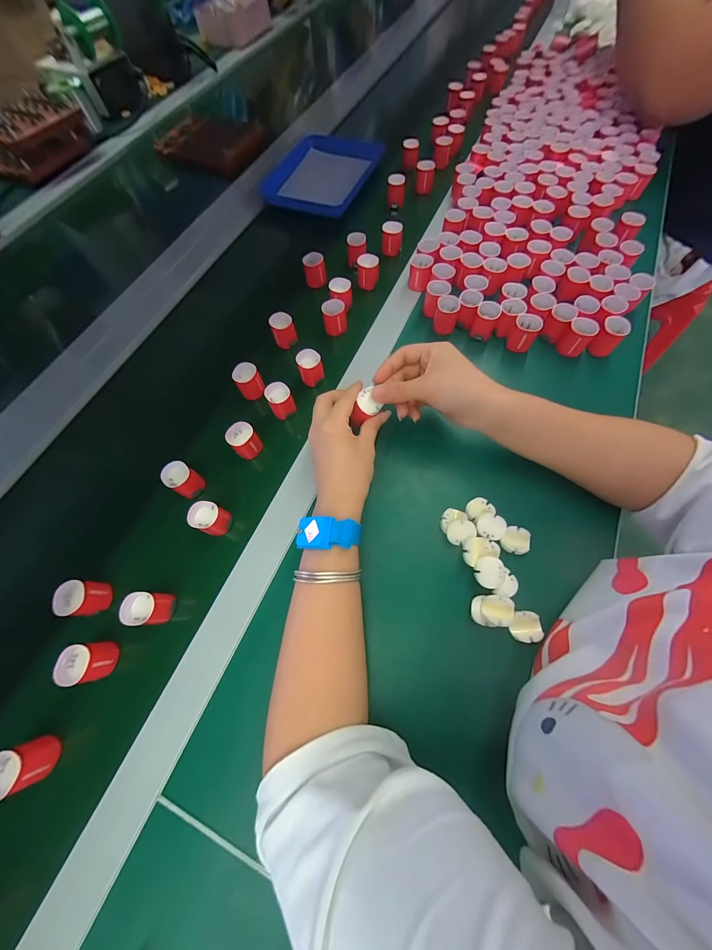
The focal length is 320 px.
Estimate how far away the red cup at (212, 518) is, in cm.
33.0
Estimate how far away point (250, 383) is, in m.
0.383
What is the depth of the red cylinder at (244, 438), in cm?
36.3
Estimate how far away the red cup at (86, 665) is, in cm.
28.3
